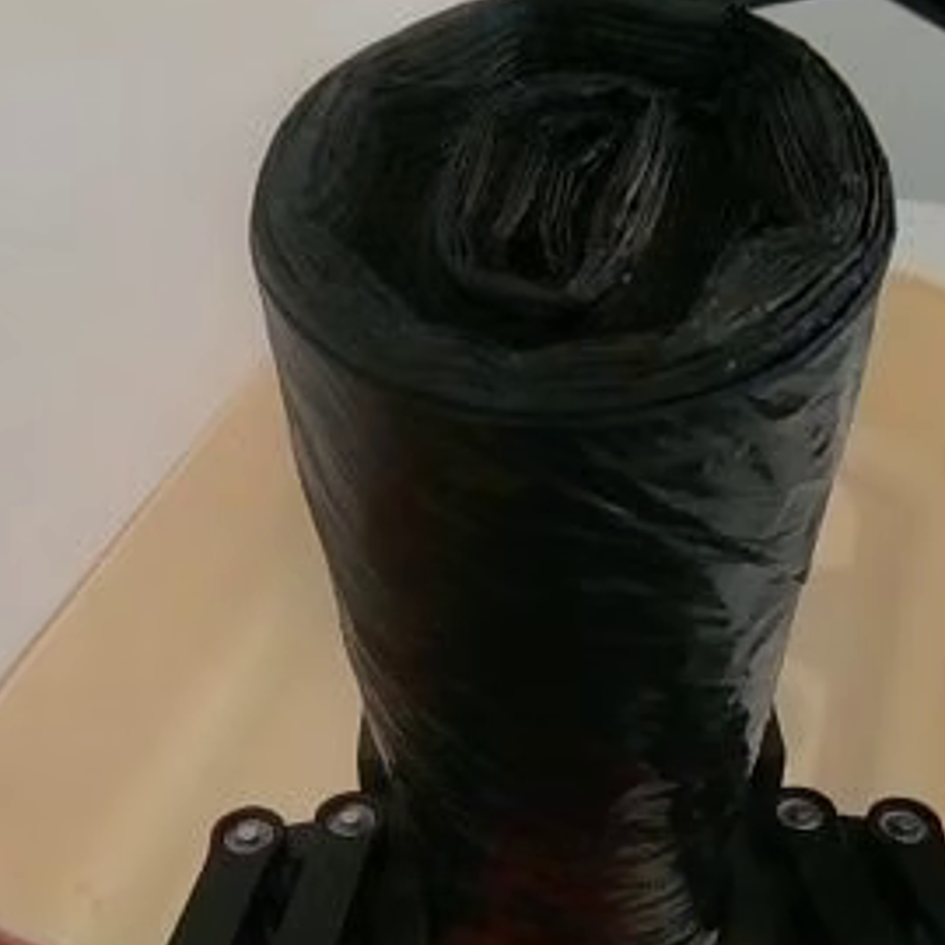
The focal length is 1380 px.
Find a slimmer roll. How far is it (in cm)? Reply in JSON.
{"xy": [575, 222], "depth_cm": 10.7}
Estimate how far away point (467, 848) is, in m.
0.134
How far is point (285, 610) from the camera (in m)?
0.472
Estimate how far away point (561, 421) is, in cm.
8.4
